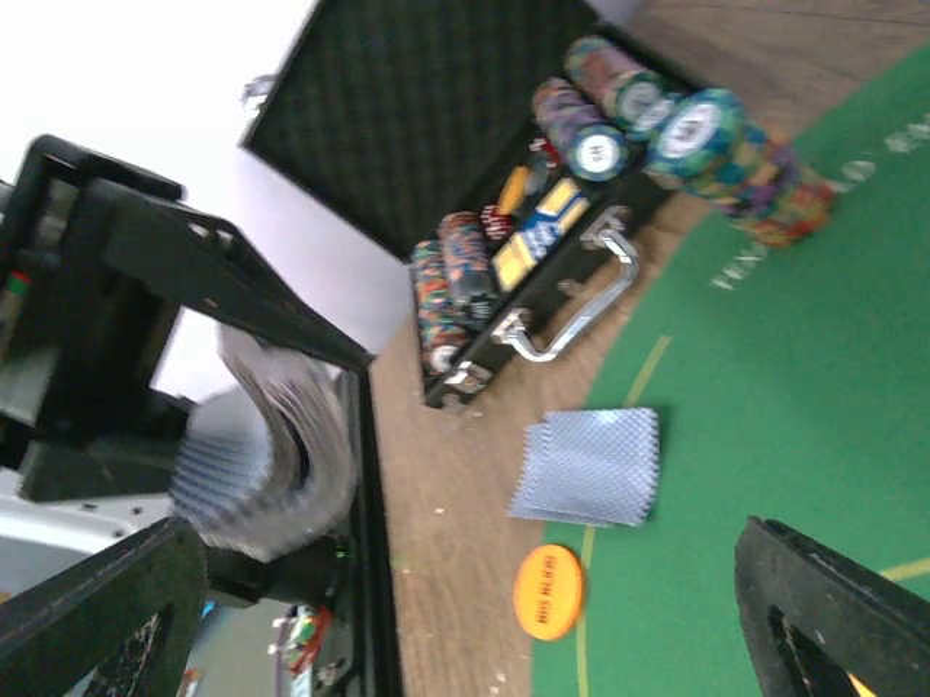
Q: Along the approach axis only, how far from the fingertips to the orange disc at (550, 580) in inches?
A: 6.0 inches
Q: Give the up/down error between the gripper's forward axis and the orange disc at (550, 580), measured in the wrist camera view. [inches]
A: 6.8 inches down
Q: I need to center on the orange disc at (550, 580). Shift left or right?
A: right
